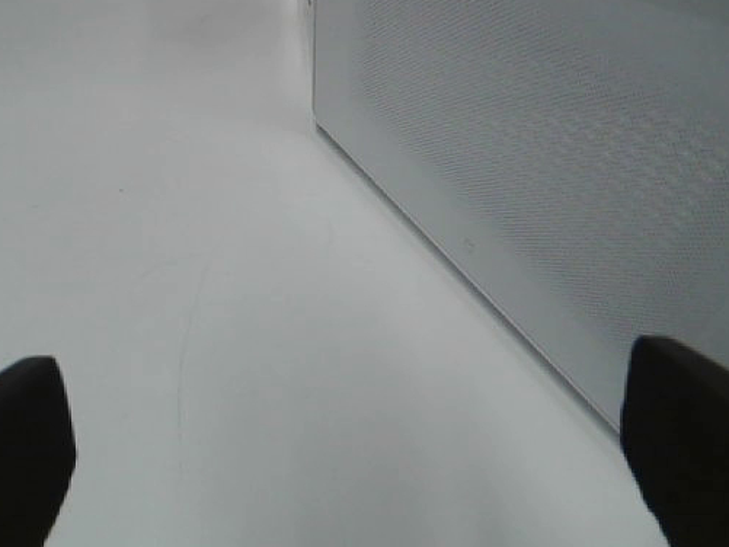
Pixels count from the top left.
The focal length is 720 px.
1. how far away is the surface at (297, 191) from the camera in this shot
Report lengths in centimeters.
Close to 50.1 centimeters.
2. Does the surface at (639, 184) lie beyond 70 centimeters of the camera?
No.
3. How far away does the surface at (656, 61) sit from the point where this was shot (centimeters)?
Looks like 27.5 centimeters.
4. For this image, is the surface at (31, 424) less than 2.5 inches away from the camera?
No.
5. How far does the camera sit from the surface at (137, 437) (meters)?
Looks like 0.379 meters.
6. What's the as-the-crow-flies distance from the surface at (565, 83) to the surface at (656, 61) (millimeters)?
Approximately 49 millimeters.
